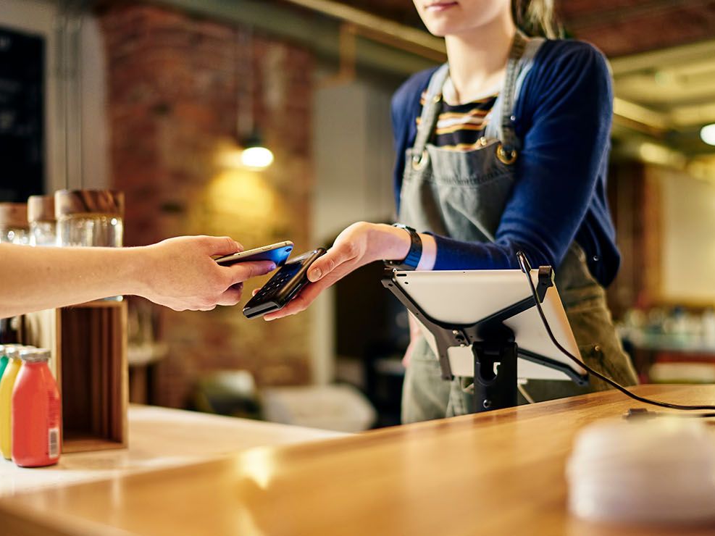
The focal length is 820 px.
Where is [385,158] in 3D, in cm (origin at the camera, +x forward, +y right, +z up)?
(670, 23, 89)

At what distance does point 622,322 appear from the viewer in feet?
28.1

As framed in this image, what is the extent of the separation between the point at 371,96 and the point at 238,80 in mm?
1767

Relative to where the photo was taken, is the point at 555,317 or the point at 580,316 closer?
the point at 555,317

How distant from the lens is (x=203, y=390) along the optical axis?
181 inches

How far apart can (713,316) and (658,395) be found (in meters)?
8.01

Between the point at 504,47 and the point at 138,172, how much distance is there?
11.7 ft

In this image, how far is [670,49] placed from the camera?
568 cm

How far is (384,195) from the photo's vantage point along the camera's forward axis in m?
6.70

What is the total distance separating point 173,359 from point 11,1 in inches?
86.8

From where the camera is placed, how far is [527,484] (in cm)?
59

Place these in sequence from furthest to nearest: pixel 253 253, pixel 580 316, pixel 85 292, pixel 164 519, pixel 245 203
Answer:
pixel 245 203, pixel 580 316, pixel 253 253, pixel 85 292, pixel 164 519

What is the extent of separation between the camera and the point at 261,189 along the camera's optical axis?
16.8 ft

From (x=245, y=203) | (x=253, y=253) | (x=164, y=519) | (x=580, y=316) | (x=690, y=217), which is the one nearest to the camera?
(x=164, y=519)

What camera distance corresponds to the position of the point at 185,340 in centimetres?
474

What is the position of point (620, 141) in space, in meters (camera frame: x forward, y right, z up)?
(8.69, 2.76, 1.33)

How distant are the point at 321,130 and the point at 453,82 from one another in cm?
463

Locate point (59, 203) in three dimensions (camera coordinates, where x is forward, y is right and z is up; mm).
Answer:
(1569, -574, 125)

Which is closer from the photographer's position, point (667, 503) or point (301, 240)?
point (667, 503)

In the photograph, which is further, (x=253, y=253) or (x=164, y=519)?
(x=253, y=253)

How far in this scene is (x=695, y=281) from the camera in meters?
10.3

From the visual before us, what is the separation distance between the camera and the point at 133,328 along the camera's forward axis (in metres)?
4.56

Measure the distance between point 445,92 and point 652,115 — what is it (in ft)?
24.7
